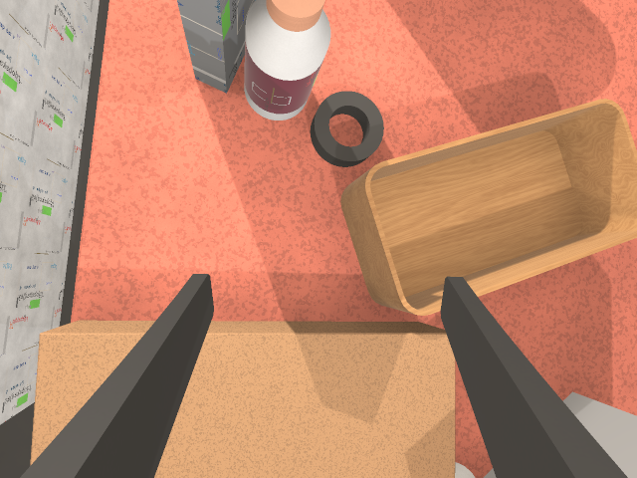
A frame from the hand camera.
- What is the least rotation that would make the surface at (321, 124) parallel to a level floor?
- 0°
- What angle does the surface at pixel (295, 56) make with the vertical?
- 27°
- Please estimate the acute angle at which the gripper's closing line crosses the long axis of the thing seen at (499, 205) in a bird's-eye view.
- 19°
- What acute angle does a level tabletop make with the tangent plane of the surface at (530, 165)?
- 0°
